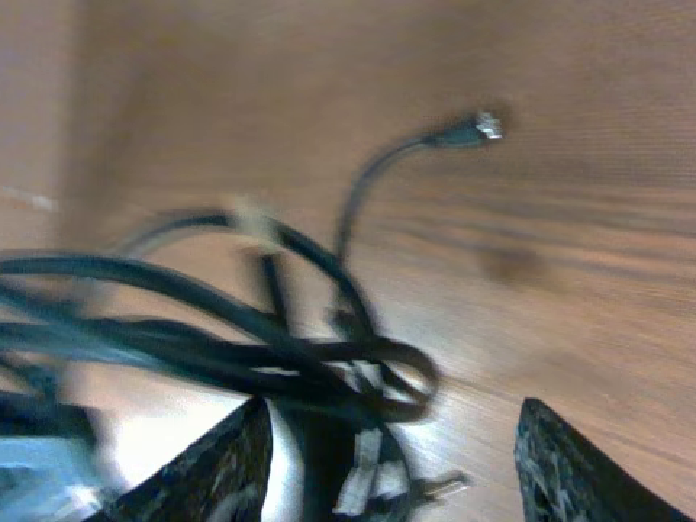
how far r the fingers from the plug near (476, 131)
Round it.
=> Approximately 8 inches.
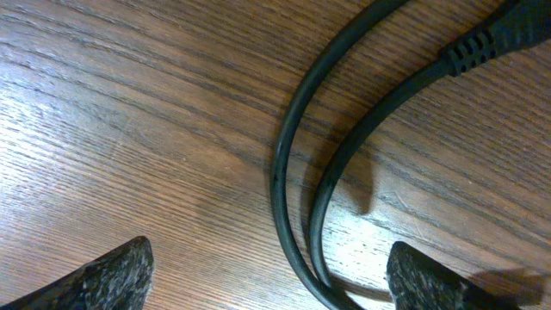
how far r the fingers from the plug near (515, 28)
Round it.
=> Approximately 4 inches.
